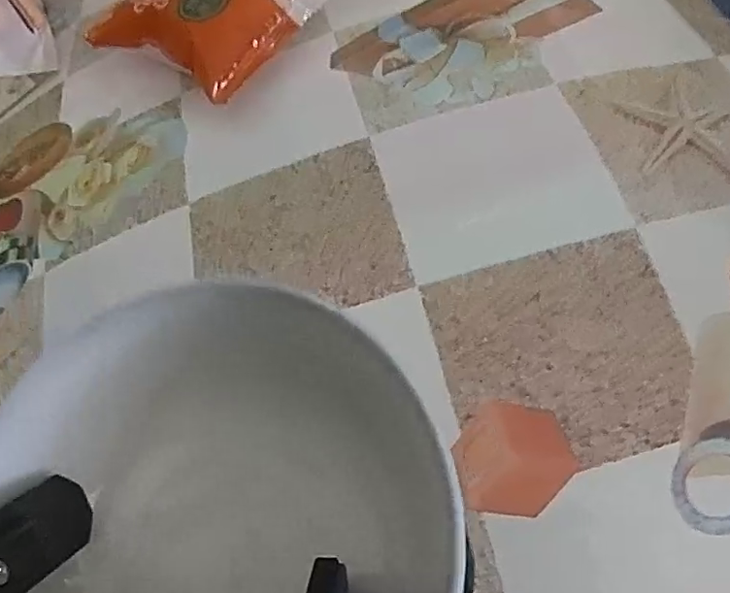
**How far back from the lens is pixel column 597, row 94? In centimetres, please. Leave out the unit.**
18.5

**How far away from the viewer does pixel column 261, row 16 sit? In centimetres, please. Leave out the unit.**
20.6

**please estimate depth for pixel column 629, row 403
In centimetres, please. Leave out the unit.**
14.0

